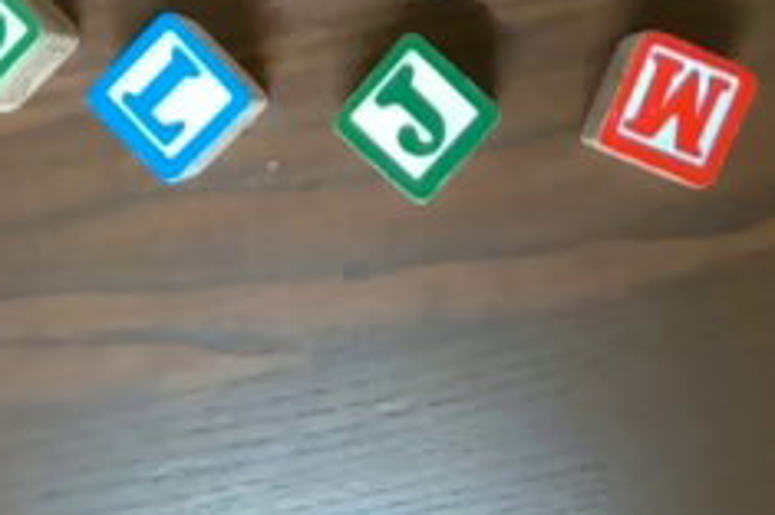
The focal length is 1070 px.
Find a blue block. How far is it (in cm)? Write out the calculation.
Position in the image: (173, 97)
Edges: (126, 51), (222, 146)
Size in pixels = √((222 − 126)² + (146 − 51)²) = 135 px
Real size ≈ 3.2 cm
Depth = focal length × real size / size in pixels = 1070 × 3.2 / 135 = 25.4 cm
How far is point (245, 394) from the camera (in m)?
0.304
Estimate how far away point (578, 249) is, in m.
0.293
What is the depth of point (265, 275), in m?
0.297
